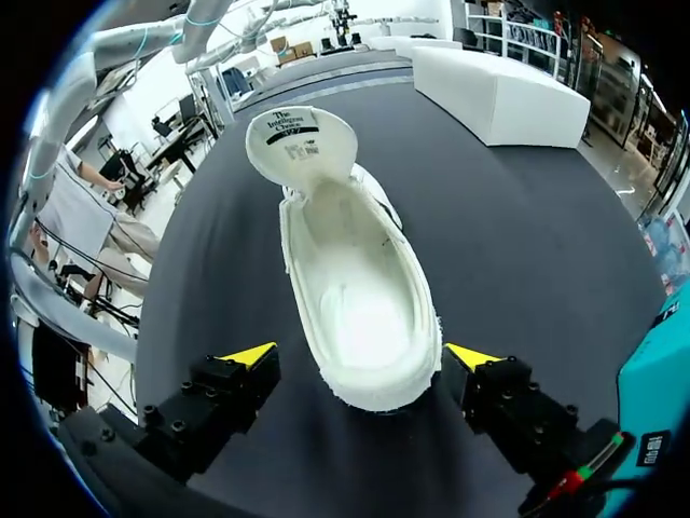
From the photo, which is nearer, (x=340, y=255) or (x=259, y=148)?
(x=259, y=148)

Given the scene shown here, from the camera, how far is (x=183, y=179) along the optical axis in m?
2.262

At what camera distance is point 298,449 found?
15.0 cm

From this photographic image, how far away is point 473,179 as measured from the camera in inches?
10.80

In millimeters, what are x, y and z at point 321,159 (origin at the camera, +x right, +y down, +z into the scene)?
(-25, -69, 133)

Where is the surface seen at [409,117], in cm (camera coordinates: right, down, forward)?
(10.1, -31.3, 39.6)

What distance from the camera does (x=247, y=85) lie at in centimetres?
208.7

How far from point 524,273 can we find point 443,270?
9.4cm

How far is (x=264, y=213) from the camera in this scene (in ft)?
0.998

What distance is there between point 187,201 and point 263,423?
490 mm

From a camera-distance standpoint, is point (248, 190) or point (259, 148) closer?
point (259, 148)

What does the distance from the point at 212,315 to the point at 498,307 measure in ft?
1.047

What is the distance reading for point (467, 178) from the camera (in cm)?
27.7

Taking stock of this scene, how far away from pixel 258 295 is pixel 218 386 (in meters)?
0.188

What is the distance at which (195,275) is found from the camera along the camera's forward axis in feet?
0.885

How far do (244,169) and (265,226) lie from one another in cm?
20.8

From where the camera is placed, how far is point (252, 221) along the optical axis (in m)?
0.300

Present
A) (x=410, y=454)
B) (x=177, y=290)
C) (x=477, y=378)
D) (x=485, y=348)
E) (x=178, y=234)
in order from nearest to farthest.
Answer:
(x=477, y=378), (x=410, y=454), (x=485, y=348), (x=177, y=290), (x=178, y=234)

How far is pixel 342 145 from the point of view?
0.126 m

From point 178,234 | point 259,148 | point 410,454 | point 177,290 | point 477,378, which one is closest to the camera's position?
point 477,378

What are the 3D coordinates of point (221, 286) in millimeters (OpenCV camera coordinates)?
(-179, 27, 251)

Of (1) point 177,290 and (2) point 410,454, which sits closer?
(2) point 410,454

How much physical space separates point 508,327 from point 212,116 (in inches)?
89.95
